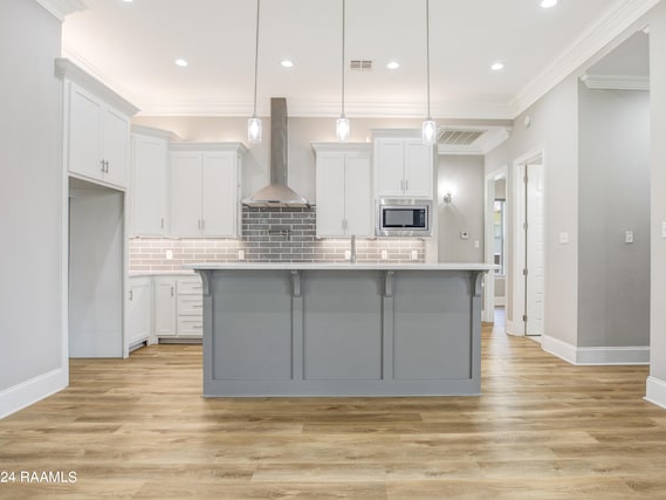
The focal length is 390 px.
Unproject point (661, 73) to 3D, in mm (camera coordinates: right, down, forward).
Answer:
(2350, -1263, 2721)

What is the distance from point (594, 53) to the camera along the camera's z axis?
355cm

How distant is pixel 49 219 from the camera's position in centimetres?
304

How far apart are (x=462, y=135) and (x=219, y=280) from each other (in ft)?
14.6

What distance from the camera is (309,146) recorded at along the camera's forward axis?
5348 millimetres

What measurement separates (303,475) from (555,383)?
95.5 inches

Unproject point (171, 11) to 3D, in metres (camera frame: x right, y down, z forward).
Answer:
(-1.36, -2.02, 3.38)

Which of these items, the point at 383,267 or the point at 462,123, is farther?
the point at 462,123

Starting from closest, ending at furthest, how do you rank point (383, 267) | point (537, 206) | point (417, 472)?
point (417, 472)
point (383, 267)
point (537, 206)

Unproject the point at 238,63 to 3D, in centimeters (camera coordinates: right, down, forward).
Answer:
(-103, -202, 431)

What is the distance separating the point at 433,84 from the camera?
4715mm

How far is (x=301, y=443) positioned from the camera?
2217 mm

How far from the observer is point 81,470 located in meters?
1.98

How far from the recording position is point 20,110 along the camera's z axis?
2.77 m

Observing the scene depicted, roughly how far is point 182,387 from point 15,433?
1086 millimetres

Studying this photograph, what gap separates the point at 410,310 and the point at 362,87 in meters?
3.08

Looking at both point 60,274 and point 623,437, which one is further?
point 60,274

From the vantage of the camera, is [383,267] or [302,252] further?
[302,252]

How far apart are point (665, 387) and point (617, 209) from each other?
1806 mm

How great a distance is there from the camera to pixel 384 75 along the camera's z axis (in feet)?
14.8

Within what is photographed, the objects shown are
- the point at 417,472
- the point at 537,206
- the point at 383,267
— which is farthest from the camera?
the point at 537,206

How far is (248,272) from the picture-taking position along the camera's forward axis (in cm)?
297

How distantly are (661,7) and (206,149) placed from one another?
465 cm
